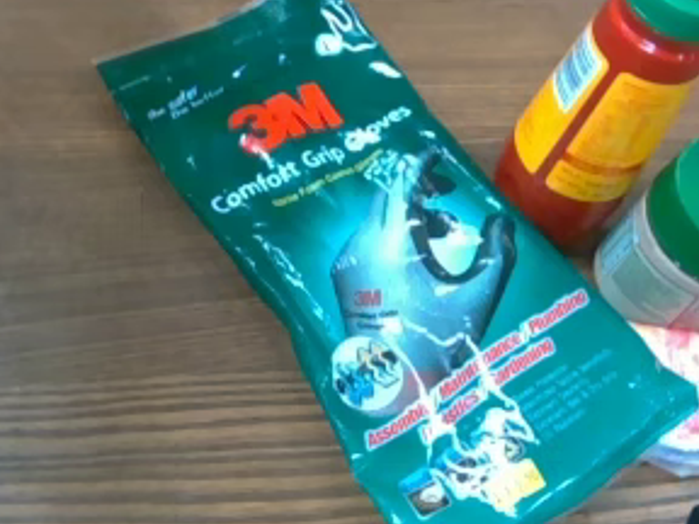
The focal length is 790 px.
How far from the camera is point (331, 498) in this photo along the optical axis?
1.061 feet

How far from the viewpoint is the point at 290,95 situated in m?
0.391

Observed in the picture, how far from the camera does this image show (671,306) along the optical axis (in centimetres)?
33.8

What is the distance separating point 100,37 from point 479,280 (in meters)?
0.242

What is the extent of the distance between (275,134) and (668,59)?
178 mm

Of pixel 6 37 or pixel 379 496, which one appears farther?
pixel 6 37

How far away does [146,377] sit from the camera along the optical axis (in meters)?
0.336

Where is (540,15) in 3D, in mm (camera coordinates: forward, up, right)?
(474, 149, 114)

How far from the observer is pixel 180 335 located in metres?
0.347

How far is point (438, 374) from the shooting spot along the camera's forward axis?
1.080 feet

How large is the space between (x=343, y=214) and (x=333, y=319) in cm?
5.1

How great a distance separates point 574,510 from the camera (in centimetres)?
33.5

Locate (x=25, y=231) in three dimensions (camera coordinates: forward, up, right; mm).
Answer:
(360, 14, -150)

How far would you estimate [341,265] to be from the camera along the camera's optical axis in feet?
1.157

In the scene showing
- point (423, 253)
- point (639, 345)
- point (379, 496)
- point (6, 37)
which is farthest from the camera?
point (6, 37)

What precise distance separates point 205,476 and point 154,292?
0.086m

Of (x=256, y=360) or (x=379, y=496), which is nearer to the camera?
(x=379, y=496)

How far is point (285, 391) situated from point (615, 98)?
0.595 feet

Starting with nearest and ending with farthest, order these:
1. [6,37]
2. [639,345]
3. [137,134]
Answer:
[639,345] → [137,134] → [6,37]

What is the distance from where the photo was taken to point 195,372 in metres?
0.340

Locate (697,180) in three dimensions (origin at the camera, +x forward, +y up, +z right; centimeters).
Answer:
(32.0, 3.3, 14.1)

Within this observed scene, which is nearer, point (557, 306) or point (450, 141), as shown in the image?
point (557, 306)

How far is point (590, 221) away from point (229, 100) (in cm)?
18.4
